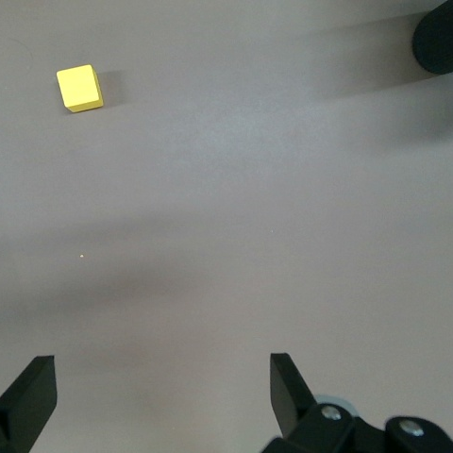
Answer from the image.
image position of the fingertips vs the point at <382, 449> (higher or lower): higher
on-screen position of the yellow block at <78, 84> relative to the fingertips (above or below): above
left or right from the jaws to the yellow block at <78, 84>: left
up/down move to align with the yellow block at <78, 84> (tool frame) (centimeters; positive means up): 21.7
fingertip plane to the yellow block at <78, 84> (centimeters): 36.7
